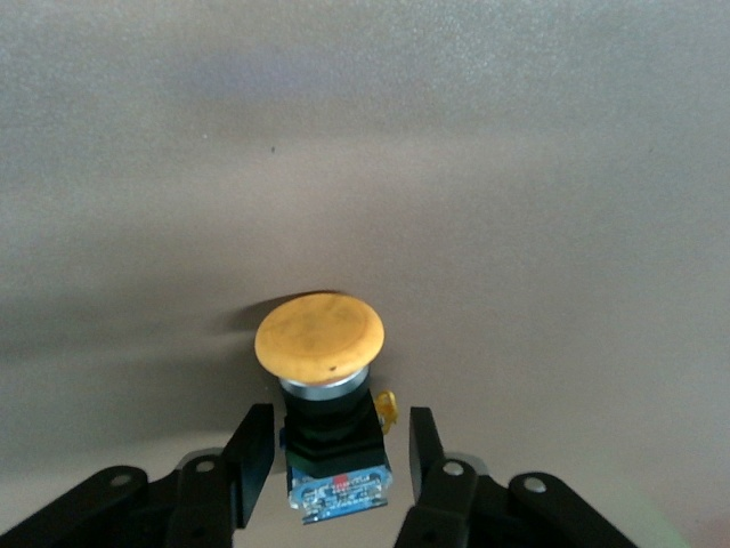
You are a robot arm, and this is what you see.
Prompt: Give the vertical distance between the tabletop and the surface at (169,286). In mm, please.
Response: 0 mm

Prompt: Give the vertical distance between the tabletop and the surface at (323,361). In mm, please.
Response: 27 mm

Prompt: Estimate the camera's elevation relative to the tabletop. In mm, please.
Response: 131 mm

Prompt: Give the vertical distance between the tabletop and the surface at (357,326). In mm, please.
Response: 17 mm

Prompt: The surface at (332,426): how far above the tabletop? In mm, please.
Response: 25 mm

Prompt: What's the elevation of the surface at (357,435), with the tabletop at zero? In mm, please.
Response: 26 mm

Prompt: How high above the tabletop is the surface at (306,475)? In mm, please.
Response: 28 mm

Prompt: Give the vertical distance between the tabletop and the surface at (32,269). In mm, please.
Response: 0 mm

